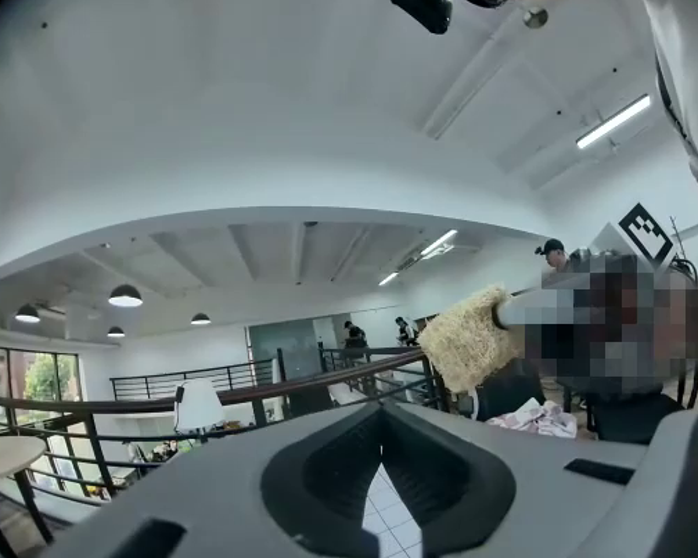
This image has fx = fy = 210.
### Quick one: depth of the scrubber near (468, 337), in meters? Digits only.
0.145

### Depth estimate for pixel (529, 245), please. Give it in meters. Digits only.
3.128

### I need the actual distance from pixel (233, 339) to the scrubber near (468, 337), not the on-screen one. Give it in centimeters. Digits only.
645.6

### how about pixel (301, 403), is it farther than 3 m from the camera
Yes.

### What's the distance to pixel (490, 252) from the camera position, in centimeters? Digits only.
394.6

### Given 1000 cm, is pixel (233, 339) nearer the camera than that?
Yes.

